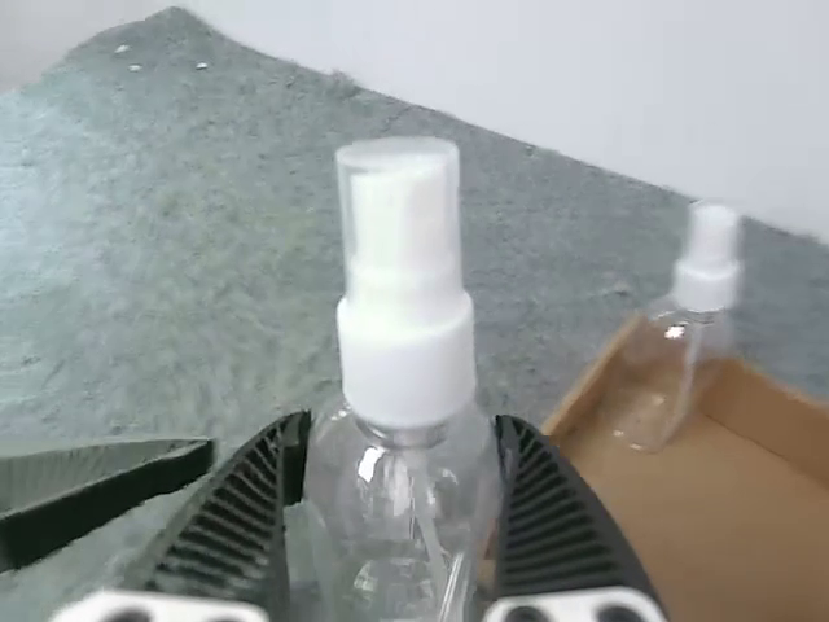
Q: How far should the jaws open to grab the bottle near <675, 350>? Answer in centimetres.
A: roughly 4.9 centimetres
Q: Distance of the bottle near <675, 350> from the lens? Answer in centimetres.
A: roughly 32.1 centimetres
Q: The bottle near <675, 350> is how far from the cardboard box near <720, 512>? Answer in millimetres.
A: roughly 104 millimetres
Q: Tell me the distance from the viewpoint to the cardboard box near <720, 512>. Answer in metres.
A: roughly 0.342 metres
